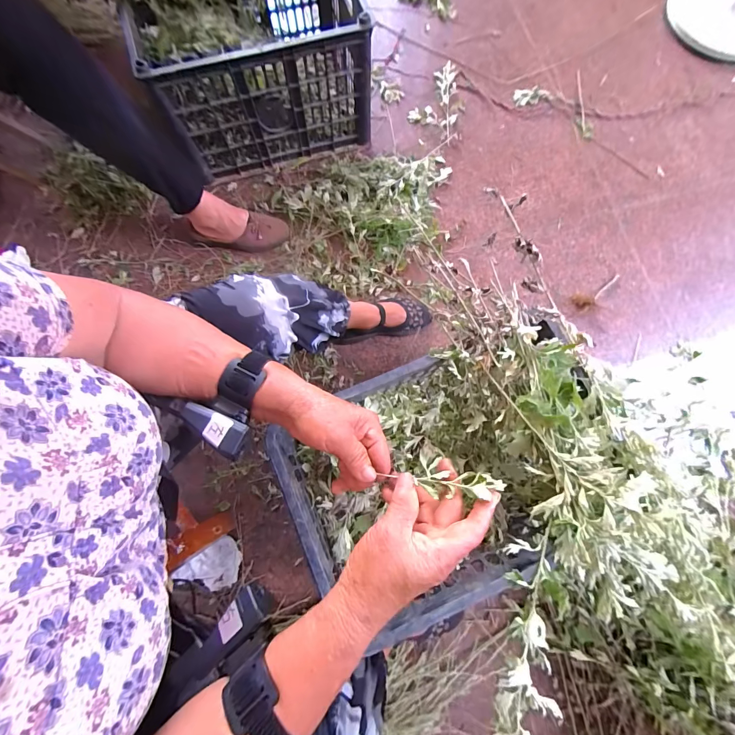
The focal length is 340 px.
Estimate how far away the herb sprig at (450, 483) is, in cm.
30.9
